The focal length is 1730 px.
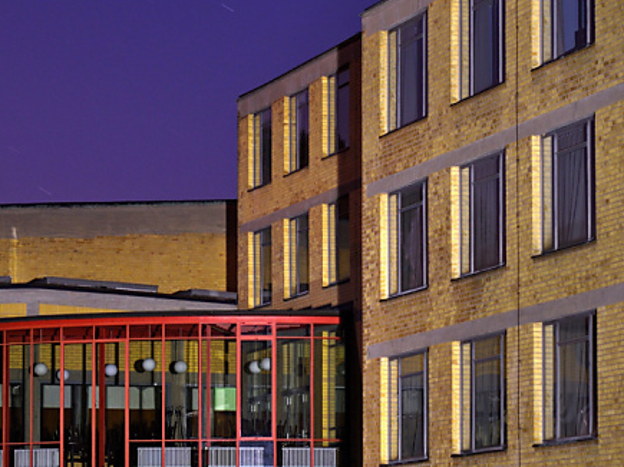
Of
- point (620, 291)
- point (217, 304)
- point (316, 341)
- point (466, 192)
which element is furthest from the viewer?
point (217, 304)

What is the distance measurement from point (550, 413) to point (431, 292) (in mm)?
4337

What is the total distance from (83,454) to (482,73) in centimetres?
1499

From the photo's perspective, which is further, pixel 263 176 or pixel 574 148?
pixel 263 176

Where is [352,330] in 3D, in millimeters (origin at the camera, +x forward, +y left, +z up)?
(39634, -918, -2219)

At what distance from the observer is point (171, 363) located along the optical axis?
41.7 metres

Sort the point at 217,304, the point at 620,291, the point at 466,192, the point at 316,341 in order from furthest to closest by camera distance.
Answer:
the point at 217,304 > the point at 316,341 > the point at 466,192 > the point at 620,291

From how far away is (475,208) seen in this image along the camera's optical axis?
31511mm

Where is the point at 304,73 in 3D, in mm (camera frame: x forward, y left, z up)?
(42350, 180, 3901)

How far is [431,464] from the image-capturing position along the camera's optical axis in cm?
3213

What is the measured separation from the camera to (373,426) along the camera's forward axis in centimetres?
3425

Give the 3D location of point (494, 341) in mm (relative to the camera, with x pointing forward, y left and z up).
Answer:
(30580, -3204, -1909)

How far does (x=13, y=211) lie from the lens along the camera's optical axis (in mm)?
59873

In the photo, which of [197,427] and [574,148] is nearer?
[574,148]

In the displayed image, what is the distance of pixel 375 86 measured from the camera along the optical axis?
34.7 metres

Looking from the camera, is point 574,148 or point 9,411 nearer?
point 574,148

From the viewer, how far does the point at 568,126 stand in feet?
94.8

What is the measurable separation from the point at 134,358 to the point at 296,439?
494cm

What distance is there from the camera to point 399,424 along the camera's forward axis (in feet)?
111

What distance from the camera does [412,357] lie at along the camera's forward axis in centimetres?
3323

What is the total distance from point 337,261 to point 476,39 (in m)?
10.9

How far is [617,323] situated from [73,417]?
18.2 metres

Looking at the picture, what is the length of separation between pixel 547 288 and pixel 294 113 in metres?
15.4
